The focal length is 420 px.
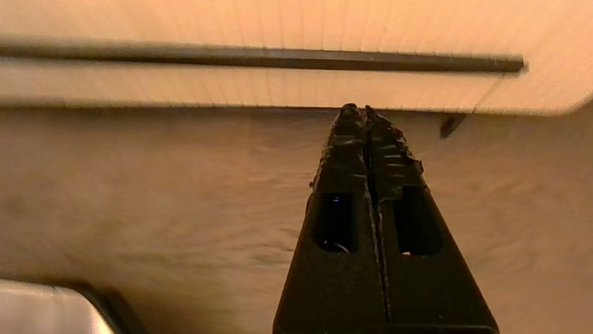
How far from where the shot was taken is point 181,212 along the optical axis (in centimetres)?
71.3

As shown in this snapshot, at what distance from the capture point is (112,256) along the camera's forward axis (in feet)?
2.27

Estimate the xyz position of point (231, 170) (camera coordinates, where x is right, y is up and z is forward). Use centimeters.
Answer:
(-11.0, -0.5, 73.6)

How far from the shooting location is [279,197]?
71.7 cm

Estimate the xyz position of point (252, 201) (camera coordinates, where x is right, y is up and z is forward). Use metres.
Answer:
(-0.072, -0.057, 0.716)

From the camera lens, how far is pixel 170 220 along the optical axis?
27.91 inches

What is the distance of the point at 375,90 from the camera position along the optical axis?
0.56m

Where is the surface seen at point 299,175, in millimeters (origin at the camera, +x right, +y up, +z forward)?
(6, -15, 730)

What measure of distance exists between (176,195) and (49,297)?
0.31 m

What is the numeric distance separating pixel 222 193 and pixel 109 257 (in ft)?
0.66

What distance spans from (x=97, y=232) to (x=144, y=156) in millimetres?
145

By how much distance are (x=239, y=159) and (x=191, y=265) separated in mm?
191

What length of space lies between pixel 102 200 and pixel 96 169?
0.188 ft

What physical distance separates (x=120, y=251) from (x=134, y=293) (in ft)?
0.23

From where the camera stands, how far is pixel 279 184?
724 mm

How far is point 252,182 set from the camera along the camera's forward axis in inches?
28.64

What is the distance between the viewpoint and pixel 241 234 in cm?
69.7

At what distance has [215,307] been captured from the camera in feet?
2.17
